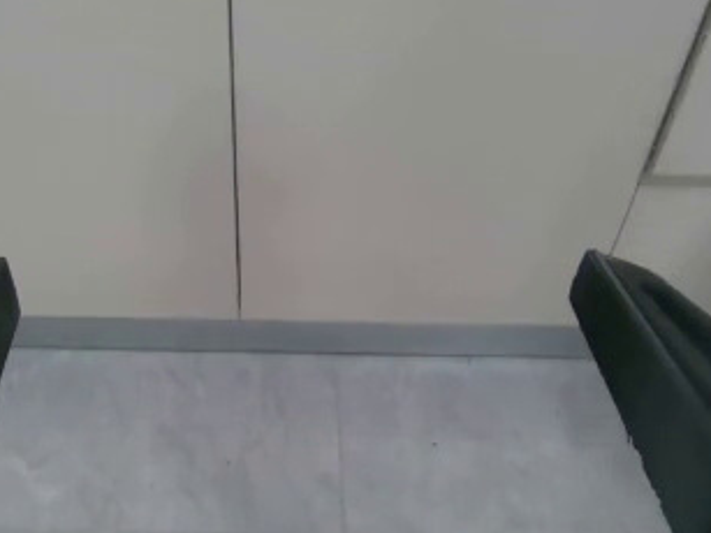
camera-to-floor at (292, 492) distance: 868 millimetres
the surface at (448, 332) observed depth: 1040 millimetres
the surface at (290, 353) depth from viewpoint: 1047 millimetres
the surface at (700, 202) camera distance: 863 millimetres
the surface at (591, 181) distance from lens: 833 millimetres
depth of the surface at (274, 33): 697 millimetres
viewer distance to the surface at (223, 320): 996 millimetres
viewer distance to the surface at (276, 207): 824 millimetres
